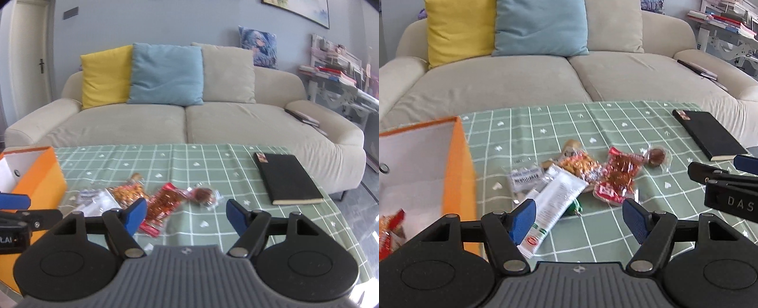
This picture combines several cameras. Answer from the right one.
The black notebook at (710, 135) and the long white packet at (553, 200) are four hundred twenty-five millimetres apart.
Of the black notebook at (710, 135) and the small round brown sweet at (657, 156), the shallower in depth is the small round brown sweet.
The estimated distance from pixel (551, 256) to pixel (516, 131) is two hundred eighty-two millimetres.
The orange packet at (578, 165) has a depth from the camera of three hundred forty-three millimetres.
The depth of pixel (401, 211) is two hundred twenty-one millimetres.
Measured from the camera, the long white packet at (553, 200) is two hundred eighty-two millimetres away.
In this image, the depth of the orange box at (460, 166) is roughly two hundred fifty millimetres.
